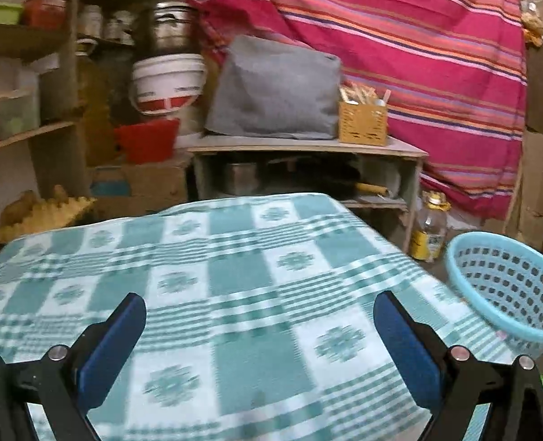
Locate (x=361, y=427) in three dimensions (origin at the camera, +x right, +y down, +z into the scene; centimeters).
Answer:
(7.0, 15.5, 15.8)

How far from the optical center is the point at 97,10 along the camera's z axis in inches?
29.18

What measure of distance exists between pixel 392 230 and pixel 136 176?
3.061 ft

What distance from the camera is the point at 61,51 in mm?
550

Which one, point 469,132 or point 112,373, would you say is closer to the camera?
point 112,373

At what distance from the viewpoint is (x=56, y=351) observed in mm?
59

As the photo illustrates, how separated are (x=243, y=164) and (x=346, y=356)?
2.634ft

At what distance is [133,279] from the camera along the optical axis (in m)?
0.33

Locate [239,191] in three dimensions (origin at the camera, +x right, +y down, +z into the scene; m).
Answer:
(-0.114, -0.102, 0.987)

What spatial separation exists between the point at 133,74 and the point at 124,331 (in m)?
1.11

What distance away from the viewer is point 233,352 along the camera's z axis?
23.6 cm

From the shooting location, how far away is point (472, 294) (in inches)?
9.75

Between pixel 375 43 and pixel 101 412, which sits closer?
pixel 101 412

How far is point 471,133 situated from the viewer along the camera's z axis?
3.524 ft

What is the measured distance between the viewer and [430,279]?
1.005 feet

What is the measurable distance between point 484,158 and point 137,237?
156.8 centimetres

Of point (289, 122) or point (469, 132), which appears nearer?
point (289, 122)

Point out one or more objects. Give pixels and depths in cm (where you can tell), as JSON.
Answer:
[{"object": "bottle", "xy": [432, 228], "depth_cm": 108.4}, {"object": "grey cushion", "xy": [276, 89], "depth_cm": 83.1}, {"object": "woven box", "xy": [362, 123], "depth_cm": 80.1}, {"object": "basket", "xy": [506, 287]}, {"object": "striped red cloth", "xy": [393, 44], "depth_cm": 94.5}]
